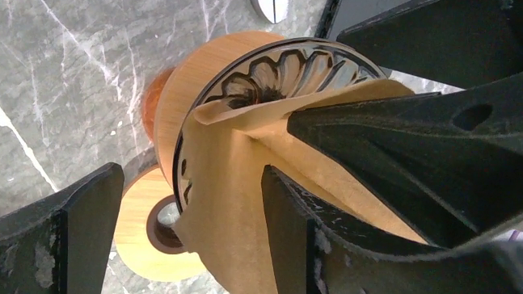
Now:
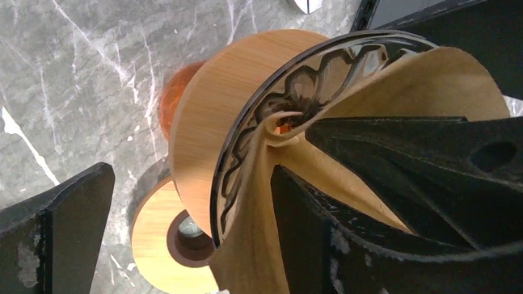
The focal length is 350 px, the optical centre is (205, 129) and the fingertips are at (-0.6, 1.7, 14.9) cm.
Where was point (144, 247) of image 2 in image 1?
[125, 234]
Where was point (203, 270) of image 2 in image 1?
[181, 257]
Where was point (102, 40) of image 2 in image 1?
[89, 42]
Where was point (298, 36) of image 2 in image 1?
[264, 38]
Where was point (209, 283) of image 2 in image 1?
[187, 269]
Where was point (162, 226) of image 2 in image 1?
[142, 214]
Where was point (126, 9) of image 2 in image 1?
[112, 14]
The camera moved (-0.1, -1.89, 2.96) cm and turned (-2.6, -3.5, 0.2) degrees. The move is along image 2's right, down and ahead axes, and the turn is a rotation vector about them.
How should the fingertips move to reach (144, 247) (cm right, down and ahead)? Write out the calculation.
Match in image 1: (125, 234)
Lens distortion: small
With the camera's turn undone = (125, 234) rotated by (2.6, 3.5, -0.2) degrees = (148, 216)
Parallax in y = 216 - 247 = -31 px
Pixels from centre = 216 - 129 = 87 px
Depth = (focal length * move down - pixels from centre * move ahead) / parallax = (350 * (-1.89) - 87 * 2.96) / (-31) = (-661.5 - 257.52) / (-31) = -919.02 / (-31) = 29.6 cm
Right of the camera = (x - centre x) * depth / focal length = (144 - 205) * 29.6 / 350 = -5.2 cm
Down from the camera = (y - centre y) * depth / focal length = (247 - 129) * 29.6 / 350 = 10.0 cm
From the fingertips = (right, down, depth) - fingertips = (-5.2, 10.0, 29.6) - (-0.6, 1.7, 14.9) = (-4.6, 8.3, 14.7) cm
Would the fingertips close on that exact spot? no
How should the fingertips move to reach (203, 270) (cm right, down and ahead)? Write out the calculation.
Match in image 1: (181, 257)
Lens distortion: small
With the camera's turn undone = (181, 257) rotated by (2.6, 3.5, -0.2) degrees = (203, 239)
Parallax in y = 239 - 270 = -31 px
Pixels from centre = 239 - 129 = 110 px
Depth = (focal length * move down - pixels from centre * move ahead) / parallax = (350 * (-1.89) - 110 * 2.96) / (-31) = (-661.5 - 325.6) / (-31) = -987.1 / (-31) = 31.8 cm
Right of the camera = (x - centre x) * depth / focal length = (203 - 205) * 31.8 / 350 = -0.2 cm
Down from the camera = (y - centre y) * depth / focal length = (270 - 129) * 31.8 / 350 = 12.8 cm
From the fingertips = (right, down, depth) - fingertips = (-0.2, 12.8, 31.8) - (-0.6, 1.7, 14.9) = (0.4, 11.1, 16.9) cm
Would the fingertips close on that exact spot? no
